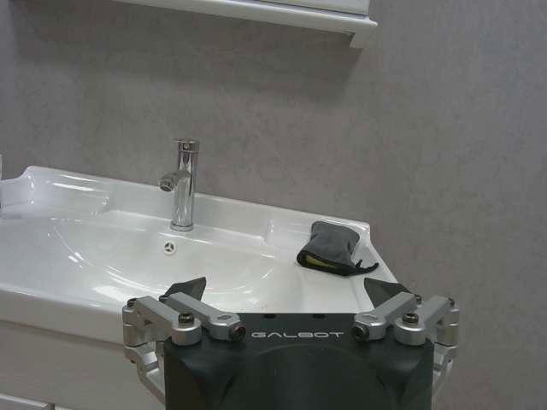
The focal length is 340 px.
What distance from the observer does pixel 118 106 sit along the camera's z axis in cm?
75.4

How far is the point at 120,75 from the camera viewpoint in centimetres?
74.1

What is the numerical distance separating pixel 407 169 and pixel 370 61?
0.24 meters

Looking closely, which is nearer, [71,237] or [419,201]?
[71,237]

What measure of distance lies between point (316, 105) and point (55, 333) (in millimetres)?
605

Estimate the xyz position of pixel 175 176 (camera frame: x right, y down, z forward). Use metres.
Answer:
(-0.172, -0.057, 0.613)

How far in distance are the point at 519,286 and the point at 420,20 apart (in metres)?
0.62

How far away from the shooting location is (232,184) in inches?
30.05

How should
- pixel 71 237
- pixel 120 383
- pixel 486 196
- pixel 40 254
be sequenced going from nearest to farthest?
pixel 120 383 → pixel 40 254 → pixel 71 237 → pixel 486 196

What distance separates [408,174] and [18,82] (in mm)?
910

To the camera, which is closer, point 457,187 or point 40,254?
point 40,254

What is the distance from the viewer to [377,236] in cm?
75.7

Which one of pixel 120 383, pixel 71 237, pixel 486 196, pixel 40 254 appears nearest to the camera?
pixel 120 383

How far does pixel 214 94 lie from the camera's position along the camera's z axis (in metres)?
0.73

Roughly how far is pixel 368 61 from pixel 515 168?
389 millimetres

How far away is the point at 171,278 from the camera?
0.66 metres

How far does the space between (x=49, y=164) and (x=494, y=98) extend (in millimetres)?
1007

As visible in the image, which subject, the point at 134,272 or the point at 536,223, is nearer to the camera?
the point at 134,272

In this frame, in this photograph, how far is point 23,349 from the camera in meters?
0.34

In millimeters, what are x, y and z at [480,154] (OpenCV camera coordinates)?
(451, -113, 706)

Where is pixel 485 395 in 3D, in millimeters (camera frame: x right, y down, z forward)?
(524, 458, 802)

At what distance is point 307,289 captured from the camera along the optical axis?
1.709 ft

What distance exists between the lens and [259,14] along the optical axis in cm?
59.7
